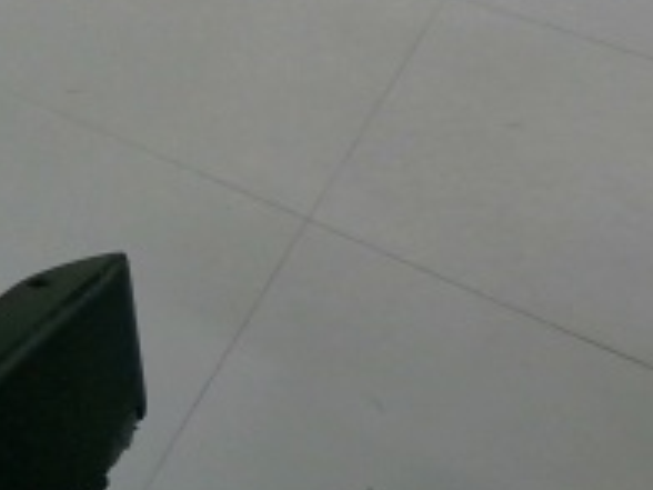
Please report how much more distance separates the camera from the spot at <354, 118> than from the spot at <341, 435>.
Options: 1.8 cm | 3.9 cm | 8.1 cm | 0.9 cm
3.9 cm
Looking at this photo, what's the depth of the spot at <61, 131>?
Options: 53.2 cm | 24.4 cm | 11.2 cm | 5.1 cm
24.4 cm
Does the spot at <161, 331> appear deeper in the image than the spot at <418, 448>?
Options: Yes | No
Yes
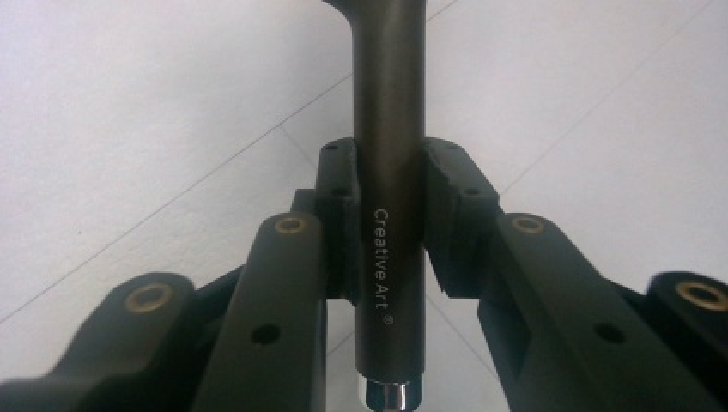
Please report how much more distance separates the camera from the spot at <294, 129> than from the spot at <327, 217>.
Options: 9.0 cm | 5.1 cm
9.0 cm
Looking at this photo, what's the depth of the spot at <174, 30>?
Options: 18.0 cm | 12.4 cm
18.0 cm
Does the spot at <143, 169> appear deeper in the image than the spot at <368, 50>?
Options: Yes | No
Yes
